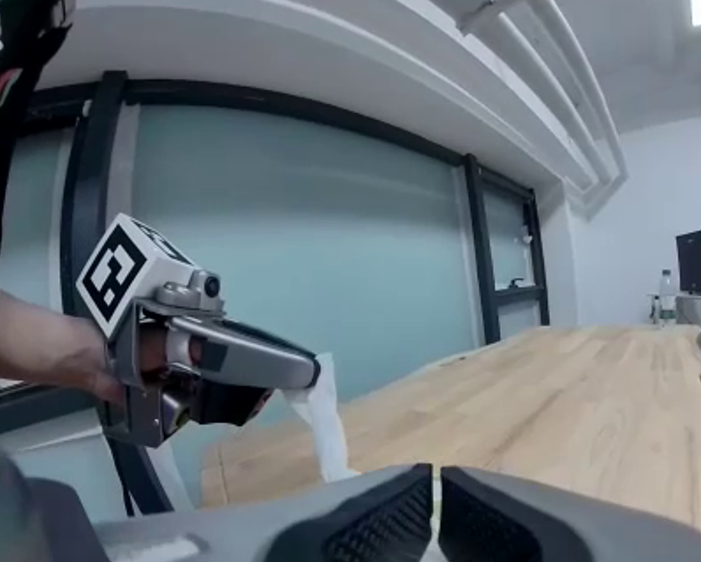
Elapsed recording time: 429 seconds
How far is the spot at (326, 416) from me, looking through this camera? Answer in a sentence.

Its depth is about 7.1 in.

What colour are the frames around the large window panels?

Black or dark grey

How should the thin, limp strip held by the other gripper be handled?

Gently, without pulling hard enough to tear it

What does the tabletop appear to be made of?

Light-coloured wood

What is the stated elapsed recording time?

The stated elapsed recording time is 429 seconds.

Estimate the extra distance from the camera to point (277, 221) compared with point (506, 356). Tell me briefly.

12.7 in behind.

